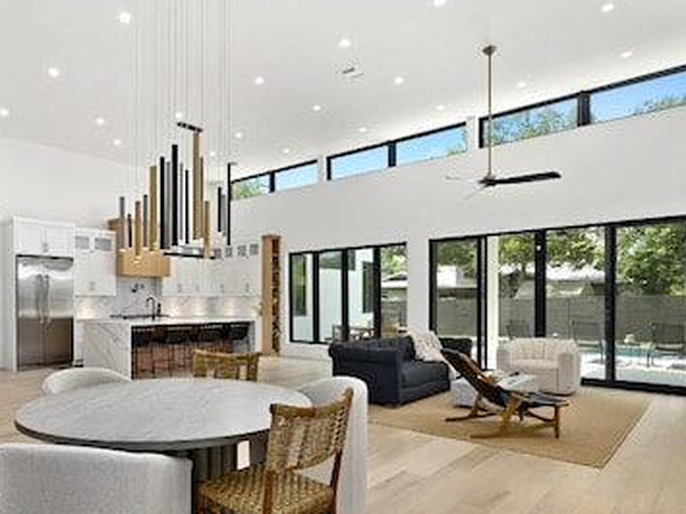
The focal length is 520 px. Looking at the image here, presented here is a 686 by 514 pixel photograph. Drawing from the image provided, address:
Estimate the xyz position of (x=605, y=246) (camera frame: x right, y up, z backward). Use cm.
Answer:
(347, 10, -790)

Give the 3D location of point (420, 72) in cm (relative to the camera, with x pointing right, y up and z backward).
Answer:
(92, 236, -730)

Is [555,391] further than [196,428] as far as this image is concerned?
Yes

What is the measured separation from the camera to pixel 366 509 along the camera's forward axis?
3.05m

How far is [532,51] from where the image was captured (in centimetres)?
690

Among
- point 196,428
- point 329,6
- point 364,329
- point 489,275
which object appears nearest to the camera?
point 196,428

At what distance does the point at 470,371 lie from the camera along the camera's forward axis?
17.5 feet

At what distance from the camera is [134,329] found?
296 inches

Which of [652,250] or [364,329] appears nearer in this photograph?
[652,250]

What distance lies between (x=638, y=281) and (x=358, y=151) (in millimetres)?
5371

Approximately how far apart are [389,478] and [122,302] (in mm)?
8222

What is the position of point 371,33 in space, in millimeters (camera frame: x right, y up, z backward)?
(255, 2435, -6146)

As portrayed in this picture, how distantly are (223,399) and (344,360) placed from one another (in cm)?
404

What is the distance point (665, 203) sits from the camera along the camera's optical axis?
754cm

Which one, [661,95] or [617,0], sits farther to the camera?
[661,95]

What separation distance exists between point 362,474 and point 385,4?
4578 millimetres

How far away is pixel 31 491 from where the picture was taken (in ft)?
4.88

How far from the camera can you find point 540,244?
27.4ft

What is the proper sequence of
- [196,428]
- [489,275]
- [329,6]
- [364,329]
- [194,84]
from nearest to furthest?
[196,428]
[329,6]
[194,84]
[489,275]
[364,329]

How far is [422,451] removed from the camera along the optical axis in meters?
4.41

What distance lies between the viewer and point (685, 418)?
6.02 meters

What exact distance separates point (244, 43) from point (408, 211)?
4.56 metres

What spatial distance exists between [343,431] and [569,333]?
663 cm
